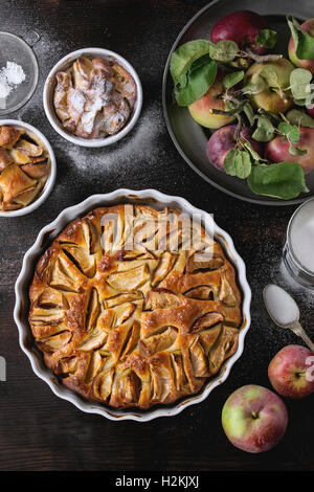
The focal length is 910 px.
Question: Depth to the red apple located at [254, 419], please. Measure in cm.
Answer: 102.8

Question: Under 51 cm from the camera, the apple pie in white ceramic dish located at [137, 306]? Answer yes or no.
Answer: no

Question: Give me the range from the camera to point [269, 400]. Measure in cm.
Answer: 103.8

Question: From where this photo was taken, how far away is the golden baked apple slice located at [223, 348]? Measure in cm.
Answer: 101.7

